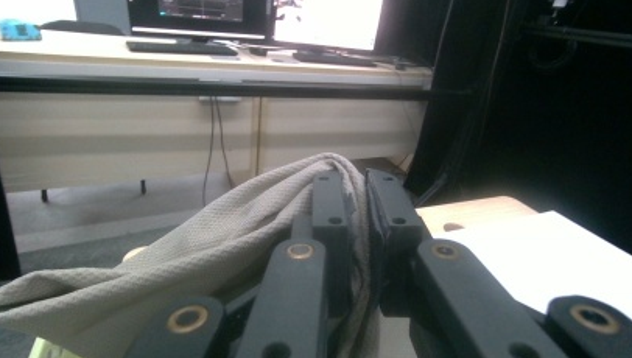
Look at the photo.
**Question:** Where in the image do you see a pale wood desk, and how far from the camera (in centimetres)?
**Answer:** [184, 56], 131 centimetres

